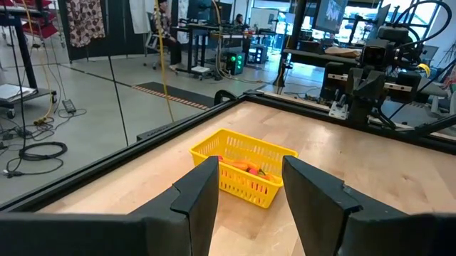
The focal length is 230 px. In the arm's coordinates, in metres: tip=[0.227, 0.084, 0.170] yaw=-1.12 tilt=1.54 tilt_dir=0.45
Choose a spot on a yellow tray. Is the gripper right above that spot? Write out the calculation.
Yellow tray: pixel (229, 144)
Where the gripper would land: below the image
Offset right in the image: about 0.001 m
Offset up in the image: about 0.304 m
Image right, in the arm's axes = (cos(yaw), sin(yaw)) = (cos(-1.12), sin(-1.12)) = (0.436, -0.900)
Image up, in the arm's axes = (-sin(yaw), cos(yaw)) = (0.900, 0.436)
Move = offset right * image right + offset up * image up = 0.001 * (0.436, -0.900) + 0.304 * (0.900, 0.436) = (0.274, 0.132) m
New position = tip + move = (0.227, 0.084) + (0.274, 0.132) = (0.501, 0.216) m
Distance to move = sqrt(0.274^2 + 0.132^2) = 0.304 m
Lined up (within 0.02 m)? 0.304 >= 0.02, so no
